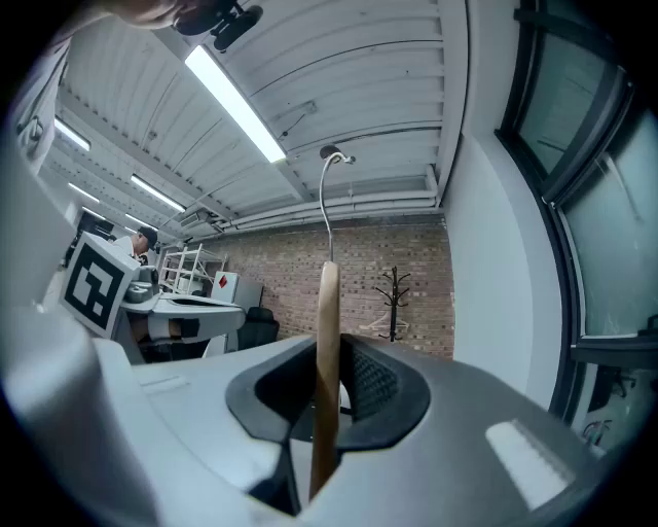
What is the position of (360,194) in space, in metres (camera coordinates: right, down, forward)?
(0.403, -0.878, 1.995)

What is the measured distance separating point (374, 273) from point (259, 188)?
2122mm

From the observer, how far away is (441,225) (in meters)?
1.654

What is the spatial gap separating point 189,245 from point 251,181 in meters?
3.667

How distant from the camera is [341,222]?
2.184 metres

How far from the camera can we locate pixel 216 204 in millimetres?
2572

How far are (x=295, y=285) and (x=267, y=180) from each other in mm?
1572

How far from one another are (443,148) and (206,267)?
4.793 m

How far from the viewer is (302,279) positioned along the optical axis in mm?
2114

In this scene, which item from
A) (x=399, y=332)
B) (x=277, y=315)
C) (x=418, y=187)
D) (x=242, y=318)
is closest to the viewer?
(x=242, y=318)

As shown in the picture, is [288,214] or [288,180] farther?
[288,214]

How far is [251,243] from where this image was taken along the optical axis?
278.5 cm

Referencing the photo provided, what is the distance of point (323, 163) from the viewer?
5.548ft

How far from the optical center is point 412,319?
4.844 feet

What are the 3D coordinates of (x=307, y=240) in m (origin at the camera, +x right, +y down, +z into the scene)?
(-0.335, -0.281, 2.300)

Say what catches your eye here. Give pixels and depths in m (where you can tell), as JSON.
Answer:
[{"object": "small coat rack", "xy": [393, 297], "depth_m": 1.435}, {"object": "hanger", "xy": [327, 341]}, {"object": "metal hook", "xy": [323, 189]}]

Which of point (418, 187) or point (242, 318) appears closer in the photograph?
point (242, 318)

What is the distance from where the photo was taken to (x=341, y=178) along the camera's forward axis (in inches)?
74.55
